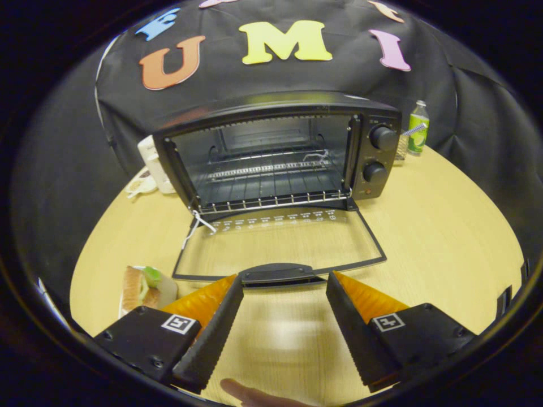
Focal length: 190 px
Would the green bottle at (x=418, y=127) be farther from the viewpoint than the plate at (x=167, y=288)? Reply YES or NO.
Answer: YES
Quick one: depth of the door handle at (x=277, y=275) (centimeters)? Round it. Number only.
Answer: 16
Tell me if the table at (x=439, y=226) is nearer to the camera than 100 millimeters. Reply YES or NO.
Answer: NO
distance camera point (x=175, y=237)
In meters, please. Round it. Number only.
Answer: 0.28
